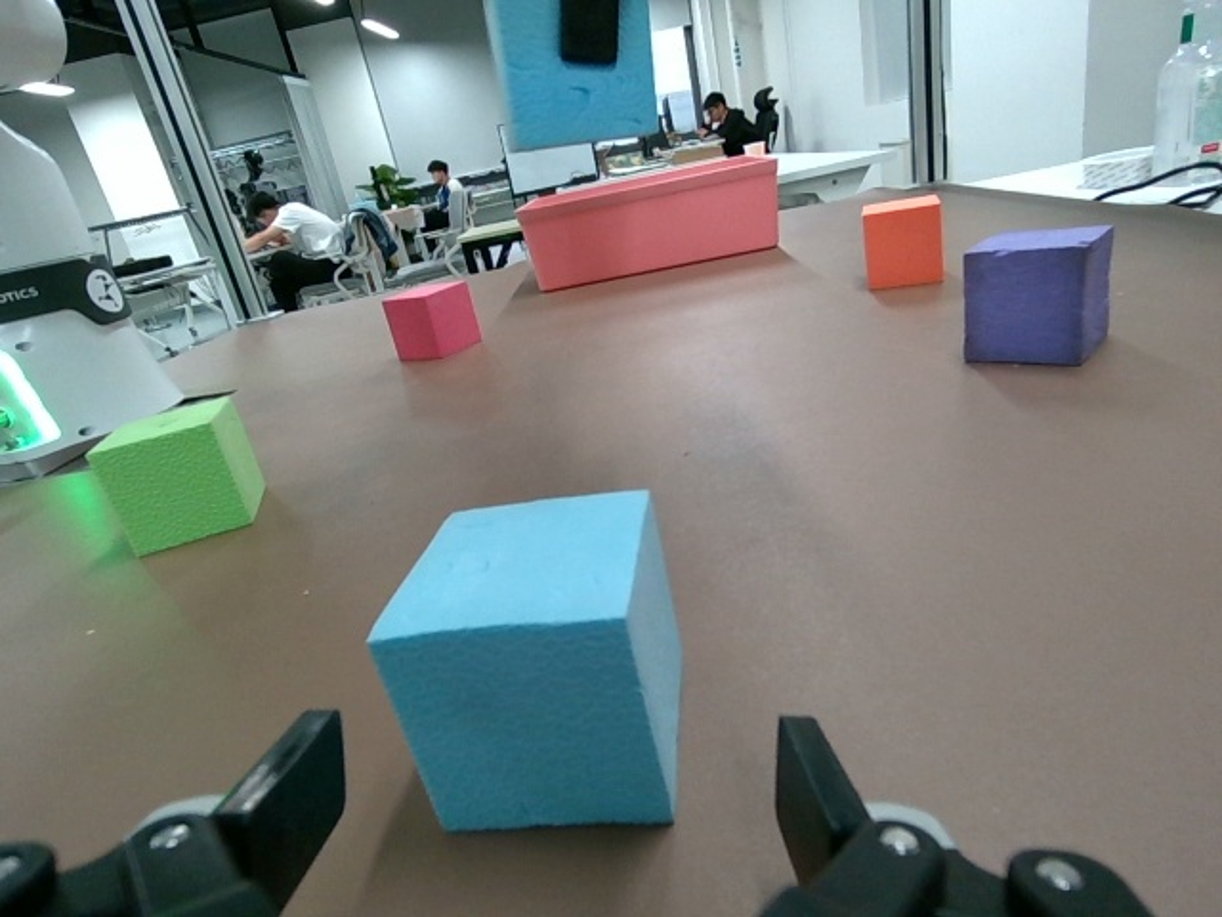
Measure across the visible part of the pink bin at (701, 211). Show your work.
Actual span ~ 30.5 cm
Edges: (528, 245), (775, 197)
Span in pixels = sqrt((775 - 528)**2 + (245 - 197)**2) = 252 px
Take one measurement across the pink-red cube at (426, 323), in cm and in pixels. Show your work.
Actual span ~ 8.2 cm
Edges: (392, 333), (475, 309)
Span in pixels = sqrt((475 - 392)**2 + (333 - 309)**2) = 86 px
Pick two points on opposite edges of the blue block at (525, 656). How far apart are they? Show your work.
Actual span ~ 8.1 cm
Edges: (510, 507), (543, 823)
Span in pixels = sqrt((543 - 510)**2 + (823 - 507)**2) = 318 px
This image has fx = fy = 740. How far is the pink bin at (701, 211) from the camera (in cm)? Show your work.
Depth = focal length * actual span / span in pixels = 740 * 30.5 / 252 = 89.6 cm
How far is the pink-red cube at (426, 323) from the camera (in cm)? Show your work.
Depth = focal length * actual span / span in pixels = 740 * 8.2 / 86 = 70.6 cm
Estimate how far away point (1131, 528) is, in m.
0.245
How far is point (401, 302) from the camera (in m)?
0.693
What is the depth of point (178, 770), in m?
0.227
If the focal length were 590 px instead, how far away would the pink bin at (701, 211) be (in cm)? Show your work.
Depth = focal length * actual span / span in pixels = 590 * 30.5 / 252 = 71.4 cm
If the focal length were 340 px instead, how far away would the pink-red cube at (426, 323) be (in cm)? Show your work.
Depth = focal length * actual span / span in pixels = 340 * 8.2 / 86 = 32.4 cm
